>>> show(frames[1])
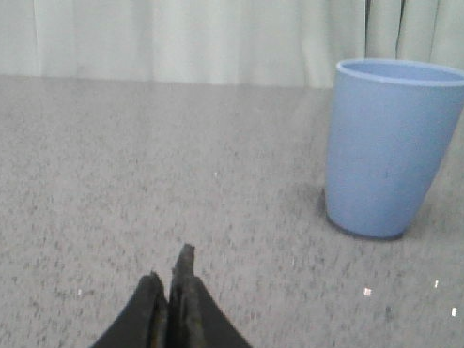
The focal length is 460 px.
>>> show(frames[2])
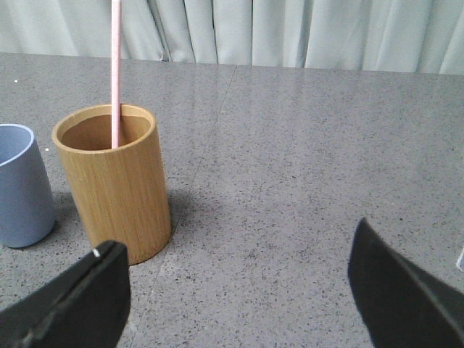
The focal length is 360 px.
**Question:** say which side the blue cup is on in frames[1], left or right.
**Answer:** right

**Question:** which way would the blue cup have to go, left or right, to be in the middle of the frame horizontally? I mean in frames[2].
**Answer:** right

